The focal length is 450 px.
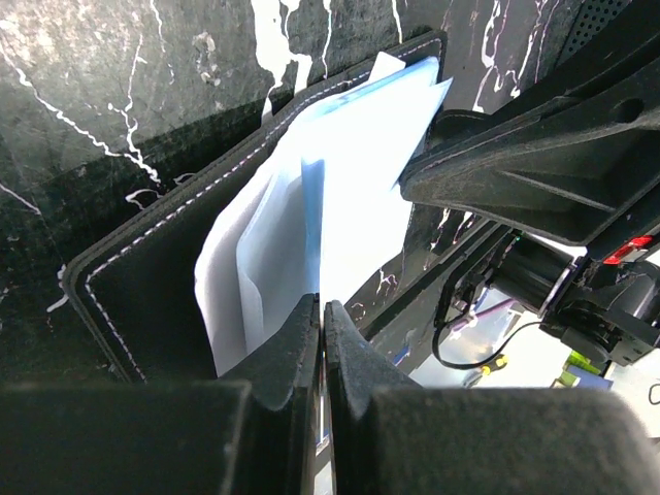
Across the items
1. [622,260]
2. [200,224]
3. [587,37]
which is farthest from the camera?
[587,37]

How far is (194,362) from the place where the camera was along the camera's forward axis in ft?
0.484

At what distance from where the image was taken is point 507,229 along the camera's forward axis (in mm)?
419

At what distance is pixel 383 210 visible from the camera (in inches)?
7.36

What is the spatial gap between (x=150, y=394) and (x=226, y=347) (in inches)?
4.87

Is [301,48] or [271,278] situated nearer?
[301,48]

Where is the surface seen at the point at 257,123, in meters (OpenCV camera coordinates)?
(-0.020, -0.035, 0.125)

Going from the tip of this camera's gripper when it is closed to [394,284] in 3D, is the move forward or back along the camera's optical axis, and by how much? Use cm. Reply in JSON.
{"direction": "forward", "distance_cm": 12.4}

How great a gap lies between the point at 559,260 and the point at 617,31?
288mm

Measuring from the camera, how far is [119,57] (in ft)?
0.290

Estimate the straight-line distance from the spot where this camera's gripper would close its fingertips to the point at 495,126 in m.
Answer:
0.093

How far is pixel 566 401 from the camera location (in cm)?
3.3

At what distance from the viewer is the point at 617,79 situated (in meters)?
0.149

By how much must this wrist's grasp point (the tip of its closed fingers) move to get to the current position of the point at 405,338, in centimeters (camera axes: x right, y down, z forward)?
(6.5, 5.5, 21.4)

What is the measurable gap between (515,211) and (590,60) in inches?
2.41

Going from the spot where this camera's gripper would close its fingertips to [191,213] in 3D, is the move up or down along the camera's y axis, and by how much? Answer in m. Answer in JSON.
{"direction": "up", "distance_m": 0.028}

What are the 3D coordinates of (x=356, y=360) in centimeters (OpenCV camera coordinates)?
(0.5, 2.3, 8.9)

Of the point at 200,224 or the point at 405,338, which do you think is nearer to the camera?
the point at 200,224

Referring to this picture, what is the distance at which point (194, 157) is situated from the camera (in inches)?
4.51

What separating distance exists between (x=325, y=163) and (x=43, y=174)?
8.2cm

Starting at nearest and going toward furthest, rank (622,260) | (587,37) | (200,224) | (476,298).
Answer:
1. (200,224)
2. (622,260)
3. (587,37)
4. (476,298)

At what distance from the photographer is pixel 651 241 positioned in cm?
17.2

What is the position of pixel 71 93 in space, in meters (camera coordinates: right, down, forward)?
(-0.050, -0.030, 0.085)

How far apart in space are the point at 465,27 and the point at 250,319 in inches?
5.84

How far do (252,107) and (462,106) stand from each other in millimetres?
137

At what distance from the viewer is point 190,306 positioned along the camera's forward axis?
133mm
